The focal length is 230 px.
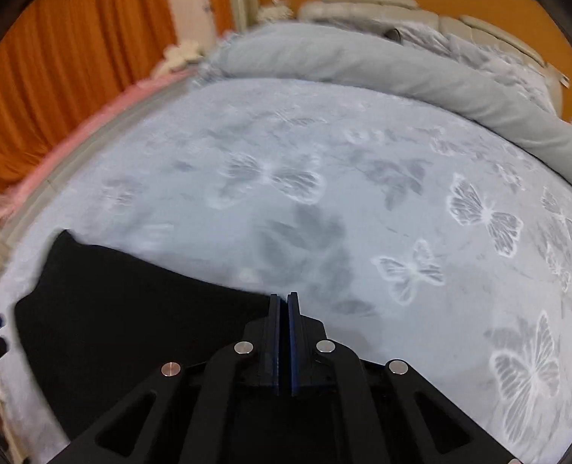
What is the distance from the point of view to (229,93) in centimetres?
60.0

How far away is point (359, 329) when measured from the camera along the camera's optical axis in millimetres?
157

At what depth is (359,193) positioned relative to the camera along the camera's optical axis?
25.1 cm

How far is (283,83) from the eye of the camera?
2.013 ft

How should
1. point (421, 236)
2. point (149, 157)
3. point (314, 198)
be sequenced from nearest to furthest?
point (421, 236) < point (314, 198) < point (149, 157)

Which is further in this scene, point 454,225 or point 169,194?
point 169,194

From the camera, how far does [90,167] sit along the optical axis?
0.45m

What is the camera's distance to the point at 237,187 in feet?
0.92

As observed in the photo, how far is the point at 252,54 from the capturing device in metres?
0.67

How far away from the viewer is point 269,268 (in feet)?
0.66

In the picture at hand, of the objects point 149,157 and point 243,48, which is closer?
point 149,157

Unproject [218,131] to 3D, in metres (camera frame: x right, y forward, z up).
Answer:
(-0.129, 0.406, 0.194)

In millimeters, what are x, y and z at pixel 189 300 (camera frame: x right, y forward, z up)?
(-71, 156, -50)

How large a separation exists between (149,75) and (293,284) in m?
2.41

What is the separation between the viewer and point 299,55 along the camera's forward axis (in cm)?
59.9

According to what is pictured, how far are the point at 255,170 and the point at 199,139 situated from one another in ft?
0.60

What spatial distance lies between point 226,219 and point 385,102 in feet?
1.55

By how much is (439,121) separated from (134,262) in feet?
1.92

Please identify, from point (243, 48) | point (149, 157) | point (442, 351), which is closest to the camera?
point (442, 351)

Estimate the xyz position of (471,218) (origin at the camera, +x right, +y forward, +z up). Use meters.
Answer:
(0.218, 0.211, 0.019)

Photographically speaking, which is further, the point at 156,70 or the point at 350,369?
the point at 156,70

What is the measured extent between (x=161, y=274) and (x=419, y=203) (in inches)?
10.60

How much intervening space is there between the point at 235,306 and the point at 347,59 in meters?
0.71
